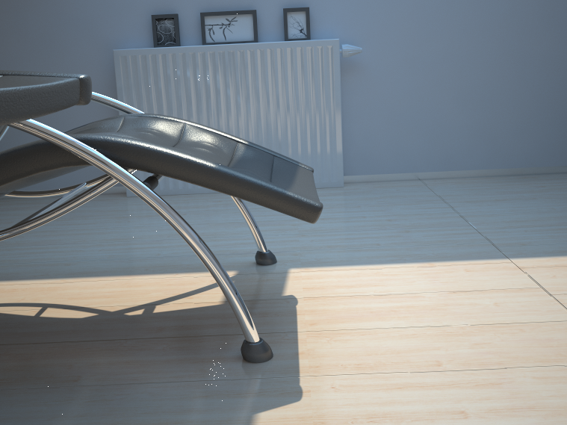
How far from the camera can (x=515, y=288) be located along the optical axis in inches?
78.0

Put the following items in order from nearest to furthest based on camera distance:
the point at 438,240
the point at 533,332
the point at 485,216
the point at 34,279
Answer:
the point at 533,332 → the point at 34,279 → the point at 438,240 → the point at 485,216

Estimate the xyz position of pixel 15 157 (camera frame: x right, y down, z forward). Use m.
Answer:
(-0.62, -0.13, 1.53)

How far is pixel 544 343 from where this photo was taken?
1611mm

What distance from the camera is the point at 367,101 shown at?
3656 millimetres

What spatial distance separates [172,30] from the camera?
11.6 ft

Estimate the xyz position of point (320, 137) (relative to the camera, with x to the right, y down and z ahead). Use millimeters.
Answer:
(198, -409, 3575)

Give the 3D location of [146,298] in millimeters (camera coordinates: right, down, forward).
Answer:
(-423, 264, 2051)

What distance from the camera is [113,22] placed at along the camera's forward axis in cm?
356

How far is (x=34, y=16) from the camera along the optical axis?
11.7 ft

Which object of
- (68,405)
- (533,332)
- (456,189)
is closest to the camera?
(68,405)

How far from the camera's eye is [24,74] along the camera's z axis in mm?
1134

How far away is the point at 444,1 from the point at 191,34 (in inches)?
54.2

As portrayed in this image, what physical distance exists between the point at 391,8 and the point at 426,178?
96 centimetres

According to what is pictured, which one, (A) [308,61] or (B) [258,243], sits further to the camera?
(A) [308,61]

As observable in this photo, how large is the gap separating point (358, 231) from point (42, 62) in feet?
6.79

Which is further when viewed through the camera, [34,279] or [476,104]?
[476,104]

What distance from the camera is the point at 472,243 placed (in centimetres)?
246

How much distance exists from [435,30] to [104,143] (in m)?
2.52

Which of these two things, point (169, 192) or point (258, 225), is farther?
point (169, 192)

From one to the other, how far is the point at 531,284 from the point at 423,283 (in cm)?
32

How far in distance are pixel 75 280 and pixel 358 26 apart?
212 cm

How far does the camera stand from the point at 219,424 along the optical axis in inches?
52.1
